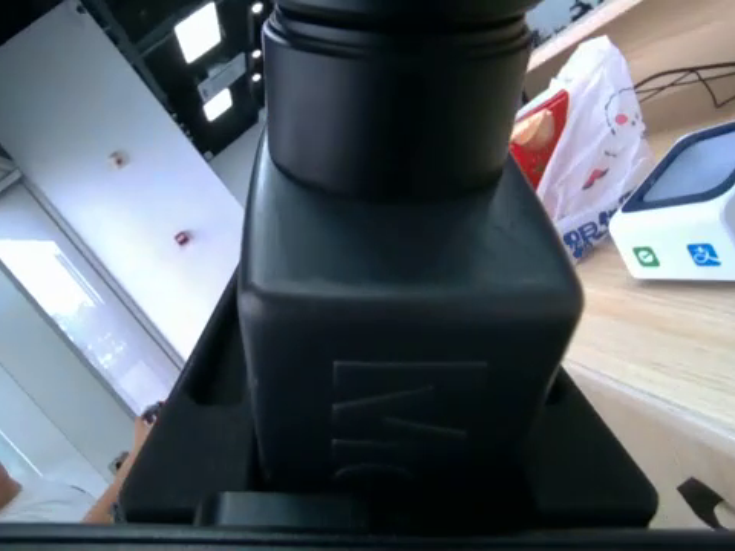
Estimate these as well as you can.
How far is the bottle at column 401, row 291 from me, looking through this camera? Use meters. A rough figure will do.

0.05

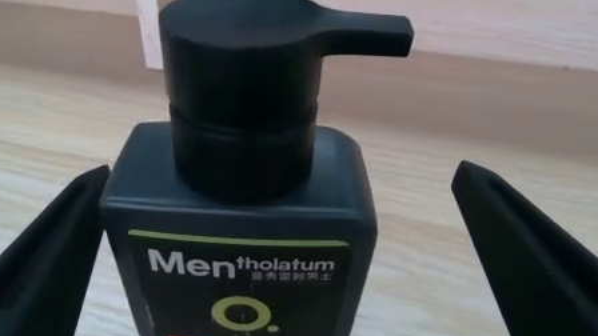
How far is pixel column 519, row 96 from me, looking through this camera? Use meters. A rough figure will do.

0.33

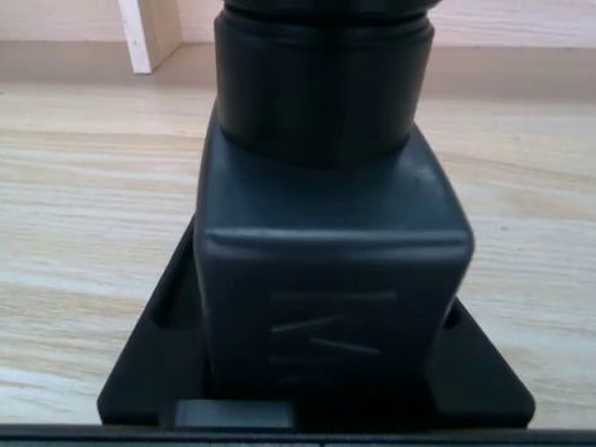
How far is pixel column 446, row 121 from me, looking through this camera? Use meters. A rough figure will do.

0.29

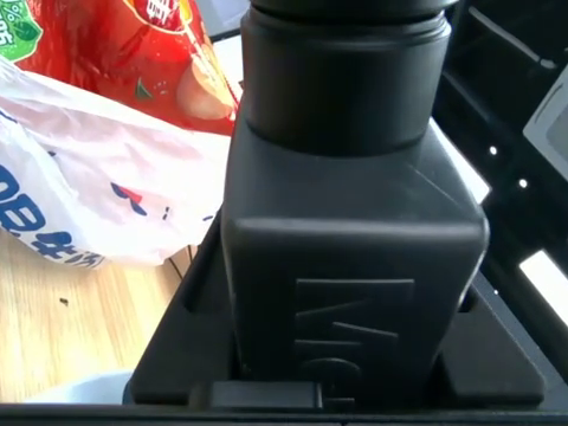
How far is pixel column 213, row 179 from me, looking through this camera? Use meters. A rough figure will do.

0.23

